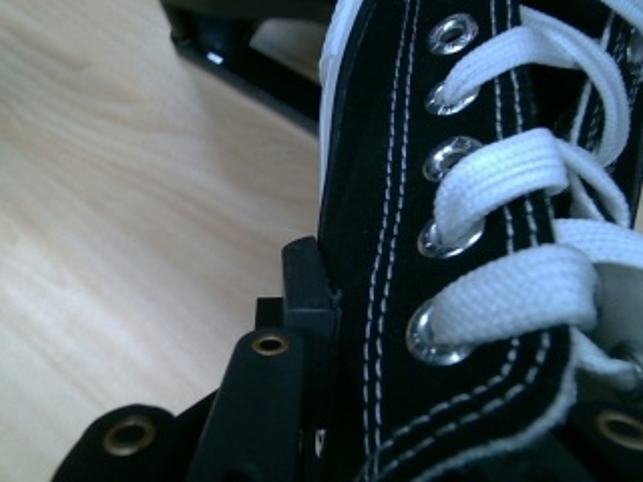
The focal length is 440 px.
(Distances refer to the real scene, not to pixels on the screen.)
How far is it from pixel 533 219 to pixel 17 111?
35.6 centimetres

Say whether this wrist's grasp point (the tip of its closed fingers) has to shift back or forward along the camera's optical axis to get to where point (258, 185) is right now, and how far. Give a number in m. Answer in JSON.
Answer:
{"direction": "forward", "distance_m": 0.174}

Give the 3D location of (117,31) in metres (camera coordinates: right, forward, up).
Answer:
(-0.154, 0.317, 0.159)

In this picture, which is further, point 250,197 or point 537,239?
point 250,197

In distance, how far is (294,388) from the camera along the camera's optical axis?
2.45 inches

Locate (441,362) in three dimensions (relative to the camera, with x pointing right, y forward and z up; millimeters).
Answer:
(18, 67, -18)

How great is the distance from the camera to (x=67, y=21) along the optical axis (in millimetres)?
319

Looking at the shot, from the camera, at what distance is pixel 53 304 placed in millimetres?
267

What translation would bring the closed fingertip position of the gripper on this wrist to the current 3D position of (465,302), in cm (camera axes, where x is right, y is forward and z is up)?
(2.1, -4.5, -0.3)

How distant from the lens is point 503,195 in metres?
0.07

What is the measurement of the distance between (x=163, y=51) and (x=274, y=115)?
3.93 inches

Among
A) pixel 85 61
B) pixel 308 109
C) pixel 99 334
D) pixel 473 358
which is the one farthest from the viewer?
pixel 85 61

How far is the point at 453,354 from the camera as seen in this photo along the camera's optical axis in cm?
6.7

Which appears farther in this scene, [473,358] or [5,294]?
[5,294]

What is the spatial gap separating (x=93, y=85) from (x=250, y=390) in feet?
1.05

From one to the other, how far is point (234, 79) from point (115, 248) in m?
0.14

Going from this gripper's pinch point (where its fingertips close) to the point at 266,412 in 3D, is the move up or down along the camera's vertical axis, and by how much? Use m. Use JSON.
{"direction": "down", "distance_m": 0.016}

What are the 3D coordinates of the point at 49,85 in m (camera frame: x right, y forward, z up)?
(-0.201, 0.306, 0.115)

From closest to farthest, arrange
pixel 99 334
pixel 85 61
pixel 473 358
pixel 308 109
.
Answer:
pixel 473 358
pixel 99 334
pixel 308 109
pixel 85 61

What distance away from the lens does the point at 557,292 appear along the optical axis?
63mm

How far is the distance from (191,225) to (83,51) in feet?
0.54

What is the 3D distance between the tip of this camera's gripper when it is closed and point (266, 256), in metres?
0.17

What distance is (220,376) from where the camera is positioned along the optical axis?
0.26m

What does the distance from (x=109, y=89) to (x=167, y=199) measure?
0.326ft

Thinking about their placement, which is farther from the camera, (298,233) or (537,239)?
(298,233)

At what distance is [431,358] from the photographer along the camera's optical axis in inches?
2.66

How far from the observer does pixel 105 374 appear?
25.7cm
